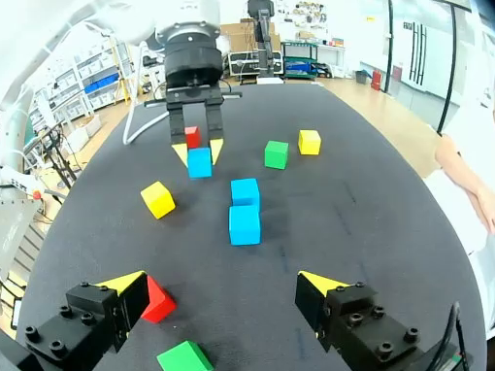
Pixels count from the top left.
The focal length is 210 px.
Operator: Of the green cube at column 276, row 151 or the yellow cube at column 157, row 197, which one would someone be wrong to call the one on the right in this photo?
Robot: the yellow cube
Operator: If this photo were mirrored by mistake, on which side of the gripped blue cube at column 198, row 160 would the green cube at column 276, row 151 appear, left or right?
Robot: left
Operator: If air were blown at the yellow cube at column 157, row 197 from the outside inward toward the photo's middle, which way would the yellow cube at column 157, row 197 be pushed, left or right?
Robot: right
